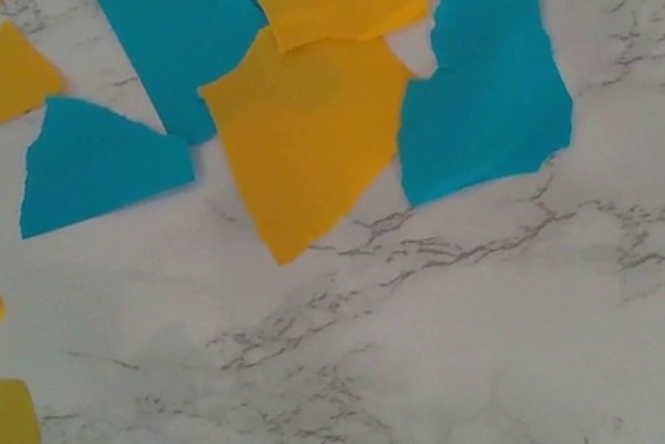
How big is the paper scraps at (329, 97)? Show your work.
True span ≈ 6.2 cm
Opposite edges: (239, 188), (384, 43)
Span in pixels = sqrt((384 - 239)^2 + (188 - 43)^2) = 205 px
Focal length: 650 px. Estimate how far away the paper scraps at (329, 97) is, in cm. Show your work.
Distance = focal length * true span / span in pixels = 650 * 6.2 / 205 = 19.7 cm
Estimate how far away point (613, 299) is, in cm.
16.5
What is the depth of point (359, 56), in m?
0.194
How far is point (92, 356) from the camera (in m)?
0.198
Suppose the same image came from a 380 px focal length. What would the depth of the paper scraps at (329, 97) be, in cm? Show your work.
Distance = focal length * true span / span in pixels = 380 * 6.2 / 205 = 11.5 cm
